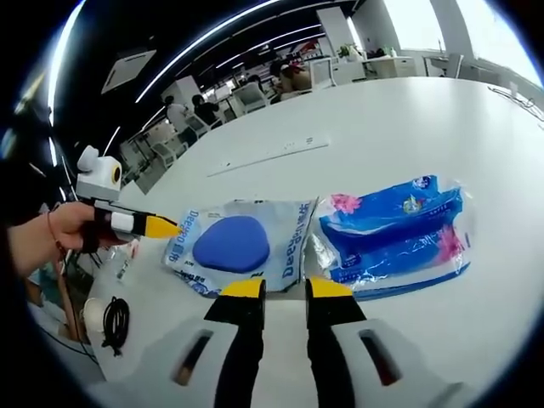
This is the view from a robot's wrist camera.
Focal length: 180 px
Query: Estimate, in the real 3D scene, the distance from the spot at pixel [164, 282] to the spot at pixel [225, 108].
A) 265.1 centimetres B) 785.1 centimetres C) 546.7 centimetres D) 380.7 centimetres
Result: D
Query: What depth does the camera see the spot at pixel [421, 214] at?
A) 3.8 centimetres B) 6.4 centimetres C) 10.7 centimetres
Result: C
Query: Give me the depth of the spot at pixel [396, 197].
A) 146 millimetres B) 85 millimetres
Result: A
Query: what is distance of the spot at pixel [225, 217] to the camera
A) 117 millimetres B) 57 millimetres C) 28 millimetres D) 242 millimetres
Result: D
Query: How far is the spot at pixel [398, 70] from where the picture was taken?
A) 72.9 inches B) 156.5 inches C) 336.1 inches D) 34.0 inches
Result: A
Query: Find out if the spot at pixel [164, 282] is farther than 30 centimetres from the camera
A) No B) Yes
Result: A
